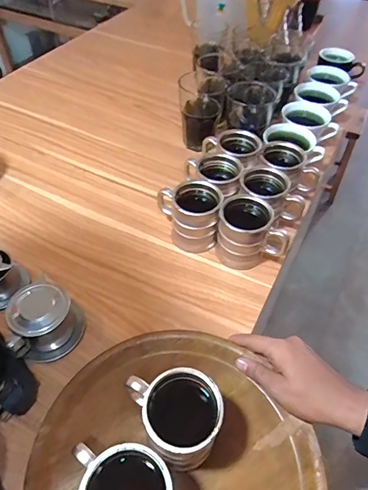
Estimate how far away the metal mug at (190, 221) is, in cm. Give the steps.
Edges: (192, 180), (192, 253)
True span ≈ 11.4 cm
Span in pixels = 253 - 180 = 73 px
Focal length ≈ 370 px
Depth = focal length × true span / span in pixels = 370 × 11.4 / 73 = 57.8 cm
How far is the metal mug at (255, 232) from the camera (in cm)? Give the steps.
Edges: (246, 194), (246, 270)
True span ≈ 11.3 cm
Span in pixels = 270 - 194 = 76 px
Depth = focal length × true span / span in pixels = 370 × 11.3 / 76 = 55.0 cm
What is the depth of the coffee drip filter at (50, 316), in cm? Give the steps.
Edges: (45, 280), (45, 363)
True span ≈ 10.3 cm
Span in pixels = 363 - 280 = 83 px
Depth = focal length × true span / span in pixels = 370 × 10.3 / 83 = 45.9 cm
